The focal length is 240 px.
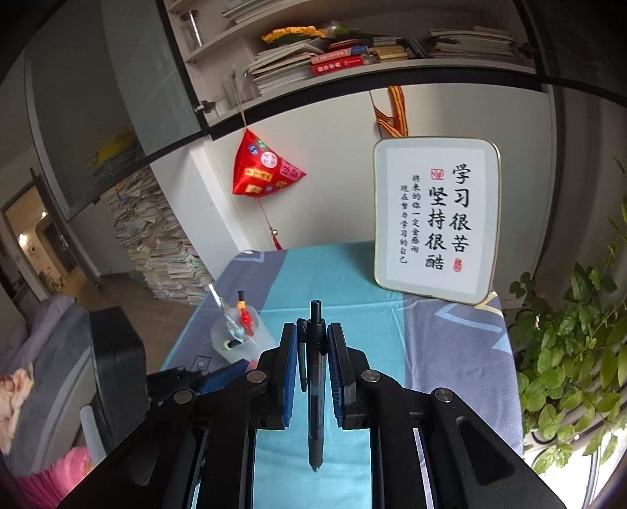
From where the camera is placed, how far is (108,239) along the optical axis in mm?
2007

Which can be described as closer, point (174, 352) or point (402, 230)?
point (402, 230)

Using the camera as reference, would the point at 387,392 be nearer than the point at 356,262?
Yes

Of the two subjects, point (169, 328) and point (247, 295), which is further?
point (169, 328)

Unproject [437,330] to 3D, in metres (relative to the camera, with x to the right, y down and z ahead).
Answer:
(0.175, 0.087, 0.297)

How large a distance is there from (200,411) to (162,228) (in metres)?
1.24

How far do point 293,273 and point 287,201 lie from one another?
32.1cm

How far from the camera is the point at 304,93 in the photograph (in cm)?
51.1

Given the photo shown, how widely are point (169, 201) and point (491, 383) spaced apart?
1027 mm

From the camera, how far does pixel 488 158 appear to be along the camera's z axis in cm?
23.5

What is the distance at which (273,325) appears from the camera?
402 mm

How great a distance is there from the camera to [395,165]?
1.053ft

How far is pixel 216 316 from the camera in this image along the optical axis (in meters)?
0.46

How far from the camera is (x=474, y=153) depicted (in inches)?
9.65

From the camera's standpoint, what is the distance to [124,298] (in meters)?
1.84

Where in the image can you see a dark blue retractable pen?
(316, 384)

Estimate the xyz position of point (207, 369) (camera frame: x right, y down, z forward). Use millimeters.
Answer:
(-177, 173, 359)

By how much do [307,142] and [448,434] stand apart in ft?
2.18
